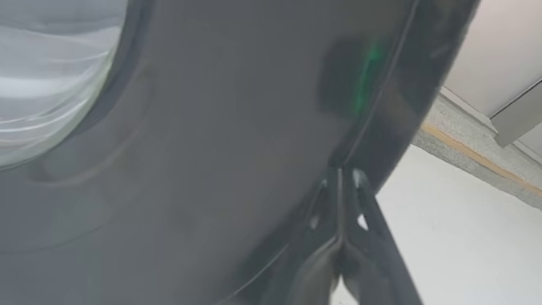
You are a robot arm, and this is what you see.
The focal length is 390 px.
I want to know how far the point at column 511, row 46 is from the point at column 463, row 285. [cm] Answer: Approx. 111.7 cm
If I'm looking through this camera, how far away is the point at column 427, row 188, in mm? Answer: Approx. 1349 mm
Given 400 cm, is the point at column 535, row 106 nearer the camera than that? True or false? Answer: True
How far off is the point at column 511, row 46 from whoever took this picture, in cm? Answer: Approx. 158.5 cm
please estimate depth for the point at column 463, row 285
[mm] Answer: Approx. 1106 mm
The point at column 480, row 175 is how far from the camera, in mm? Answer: Approx. 1703 mm
